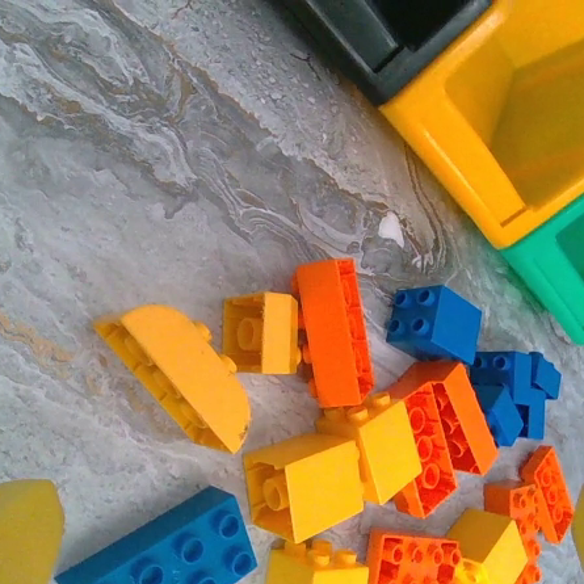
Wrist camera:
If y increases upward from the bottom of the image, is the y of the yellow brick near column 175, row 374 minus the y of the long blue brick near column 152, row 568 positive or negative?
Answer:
positive
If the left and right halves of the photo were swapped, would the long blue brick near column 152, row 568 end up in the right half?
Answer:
yes
